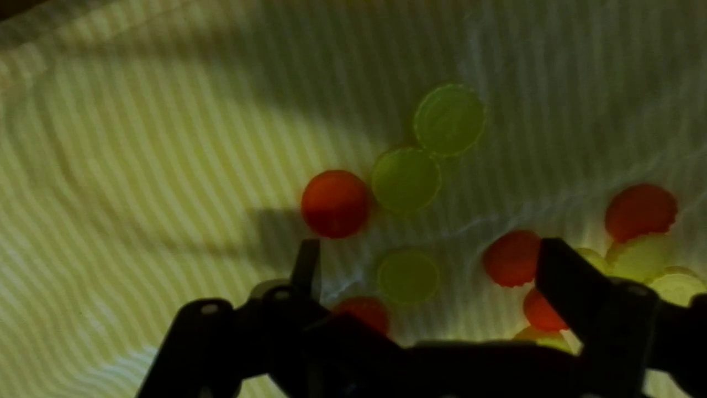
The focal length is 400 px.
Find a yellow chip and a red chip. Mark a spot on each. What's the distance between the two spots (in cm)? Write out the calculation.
Yellow chip: at (409, 276), depth ~ 20.3 cm
Red chip: at (513, 257), depth ~ 20.1 cm
Offset across the image ~ 5.2 cm
Depth offset = 20.3 - 20.1 = 0.2 cm
Total distance = sqrt(offset across the image**2 + depth offset**2) = sqrt(5.2**2 + 0.2**2) = 5.2 cm
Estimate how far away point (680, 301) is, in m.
0.210
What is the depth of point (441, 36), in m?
0.161
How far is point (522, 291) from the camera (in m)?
0.212
